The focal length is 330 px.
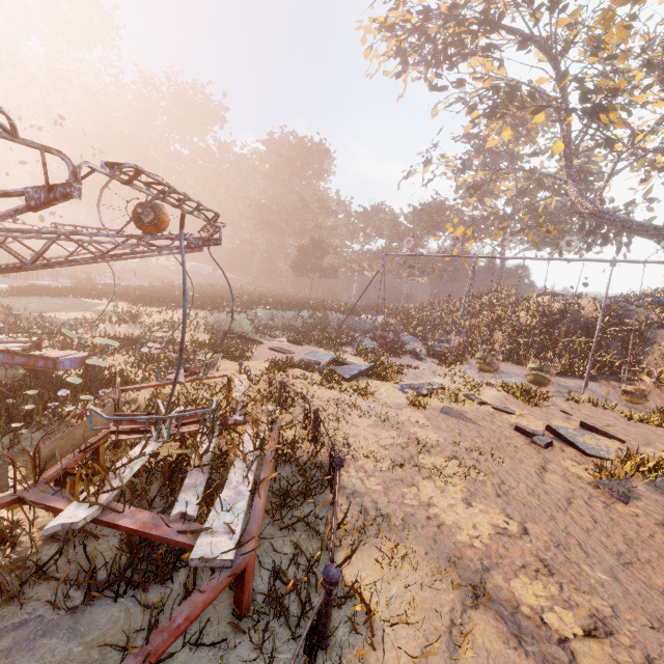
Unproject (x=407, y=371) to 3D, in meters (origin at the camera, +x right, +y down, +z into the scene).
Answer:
(3.53, 1.87, 15.58)

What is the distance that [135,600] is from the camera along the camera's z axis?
10.9 ft

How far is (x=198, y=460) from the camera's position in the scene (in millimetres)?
4172

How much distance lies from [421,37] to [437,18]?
5.96 ft

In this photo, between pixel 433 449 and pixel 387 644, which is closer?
pixel 387 644

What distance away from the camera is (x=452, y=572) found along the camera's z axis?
390 cm

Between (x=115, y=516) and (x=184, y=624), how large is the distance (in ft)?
4.91

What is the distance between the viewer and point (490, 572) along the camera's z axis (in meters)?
4.12

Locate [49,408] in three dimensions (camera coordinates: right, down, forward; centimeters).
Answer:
(-582, 157, 684)

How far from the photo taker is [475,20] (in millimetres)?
19375

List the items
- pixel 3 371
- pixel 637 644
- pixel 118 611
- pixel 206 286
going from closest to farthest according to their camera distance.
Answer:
pixel 118 611
pixel 637 644
pixel 3 371
pixel 206 286

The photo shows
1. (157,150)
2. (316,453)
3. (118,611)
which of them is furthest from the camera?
(157,150)

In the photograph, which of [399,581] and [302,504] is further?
[302,504]

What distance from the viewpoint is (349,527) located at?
4598 mm

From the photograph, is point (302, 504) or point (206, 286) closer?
point (302, 504)

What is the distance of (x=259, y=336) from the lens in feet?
62.7

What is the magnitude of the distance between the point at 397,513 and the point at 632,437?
32.7 ft

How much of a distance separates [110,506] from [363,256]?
208 ft

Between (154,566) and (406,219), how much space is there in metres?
58.3

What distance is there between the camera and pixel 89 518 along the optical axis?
333cm

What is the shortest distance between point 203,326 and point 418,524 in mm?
15435

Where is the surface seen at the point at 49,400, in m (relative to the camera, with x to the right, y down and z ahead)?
(-5.89, 1.44, 6.92)

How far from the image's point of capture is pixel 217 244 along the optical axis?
480 centimetres
